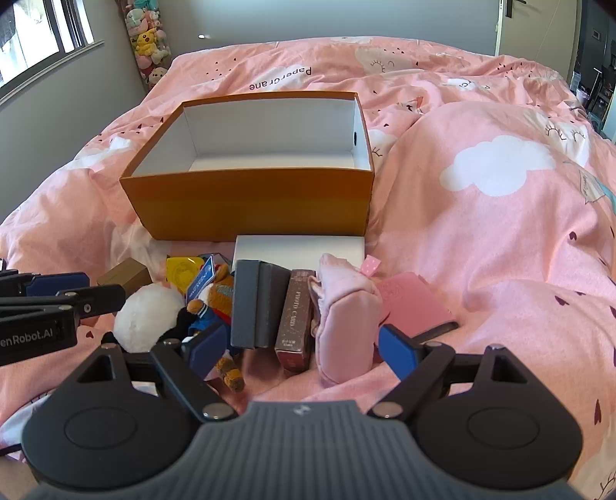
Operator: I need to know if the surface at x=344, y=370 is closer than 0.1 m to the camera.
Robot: no
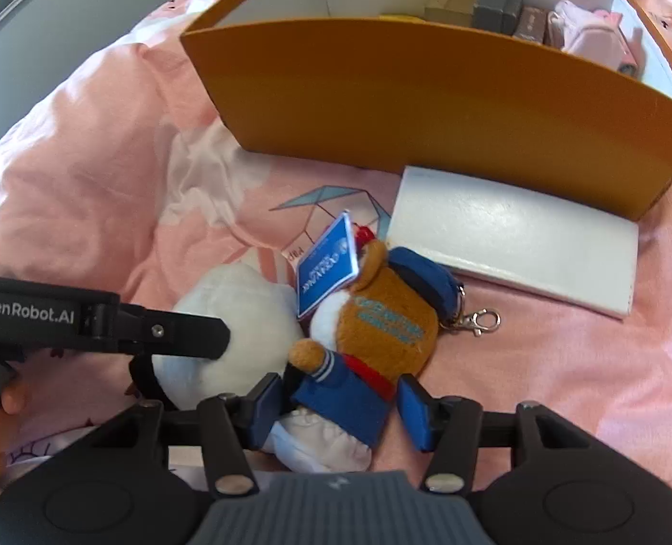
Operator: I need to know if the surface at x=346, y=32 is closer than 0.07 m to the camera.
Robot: no
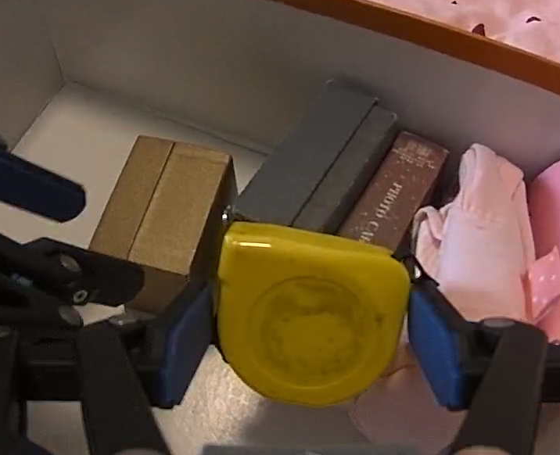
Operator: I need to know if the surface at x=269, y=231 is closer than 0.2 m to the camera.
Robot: yes
